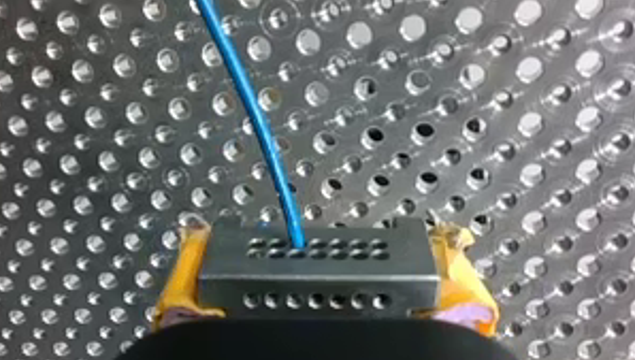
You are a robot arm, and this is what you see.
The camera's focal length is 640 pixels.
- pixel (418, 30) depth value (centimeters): 23.9
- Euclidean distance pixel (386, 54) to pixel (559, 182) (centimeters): 8.2
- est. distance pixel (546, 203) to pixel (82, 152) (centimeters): 20.2
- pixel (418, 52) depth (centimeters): 24.2
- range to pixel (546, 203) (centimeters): 25.1
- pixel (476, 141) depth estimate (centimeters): 24.9
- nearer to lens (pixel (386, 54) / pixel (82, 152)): pixel (386, 54)
